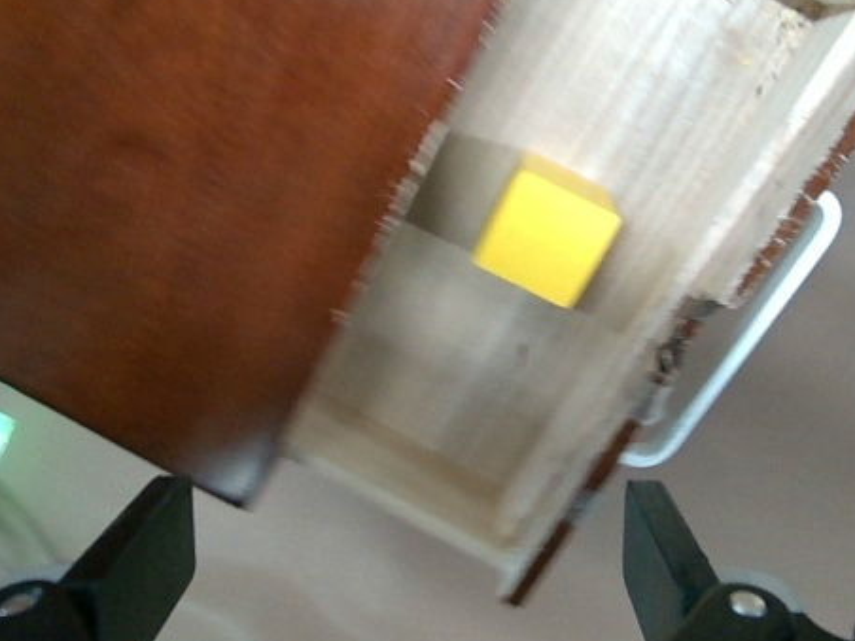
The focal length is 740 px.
The TCP must translate sideways to align with the drawer seen at (691, 53), by 0.120 m right.
You point straight at the block seen at (553, 225) after moving 0.052 m right and 0.047 m up.
The axial distance from the jaws to the block seen at (553, 225) is 0.161 m.
Along the tool axis, the drawer seen at (691, 53) sits beyond the tool tip by 0.188 m.
